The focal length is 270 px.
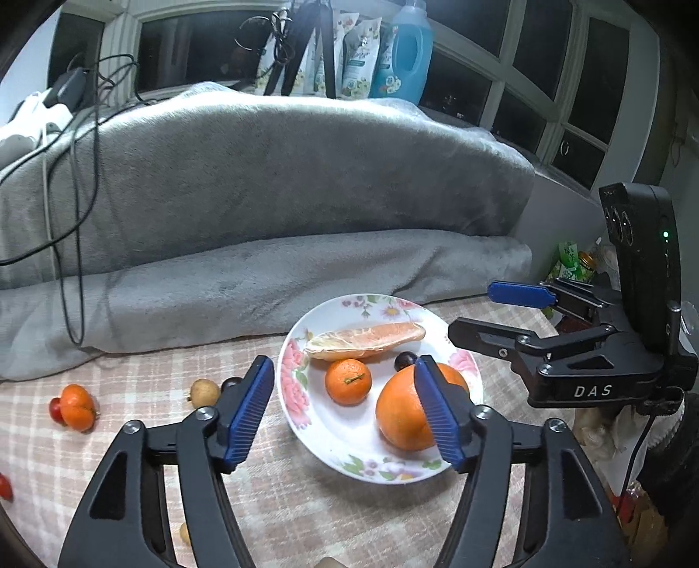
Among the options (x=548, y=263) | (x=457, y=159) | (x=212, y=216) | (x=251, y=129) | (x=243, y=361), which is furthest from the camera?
(x=548, y=263)

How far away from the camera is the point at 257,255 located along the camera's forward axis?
22.8 centimetres

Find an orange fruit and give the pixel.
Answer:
[77, 406]

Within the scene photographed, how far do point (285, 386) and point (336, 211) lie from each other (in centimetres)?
16.7

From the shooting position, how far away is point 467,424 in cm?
6.9

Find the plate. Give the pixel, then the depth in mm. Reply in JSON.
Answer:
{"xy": [302, 419], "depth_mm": 173}

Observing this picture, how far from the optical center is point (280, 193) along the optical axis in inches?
8.64

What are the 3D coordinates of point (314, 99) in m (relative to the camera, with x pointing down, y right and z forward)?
(-0.171, -0.026, 0.196)

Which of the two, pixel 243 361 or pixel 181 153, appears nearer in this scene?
pixel 181 153

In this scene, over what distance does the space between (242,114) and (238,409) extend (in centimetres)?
19.4

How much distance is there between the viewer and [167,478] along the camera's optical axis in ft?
0.438

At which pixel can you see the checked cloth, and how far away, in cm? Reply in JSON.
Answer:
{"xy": [144, 393], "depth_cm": 17.7}

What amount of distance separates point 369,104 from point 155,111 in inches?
8.25

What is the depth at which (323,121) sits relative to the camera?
0.609 feet

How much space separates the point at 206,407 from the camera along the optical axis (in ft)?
0.242

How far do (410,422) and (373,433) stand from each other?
52 millimetres

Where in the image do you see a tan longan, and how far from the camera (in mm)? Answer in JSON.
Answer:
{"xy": [205, 392], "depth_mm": 177}

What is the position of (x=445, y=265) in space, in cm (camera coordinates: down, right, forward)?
(-3.0, 12.4, 31.0)

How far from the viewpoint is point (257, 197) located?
213 millimetres

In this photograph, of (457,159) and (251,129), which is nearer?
(251,129)

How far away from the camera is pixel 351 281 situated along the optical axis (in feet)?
0.900
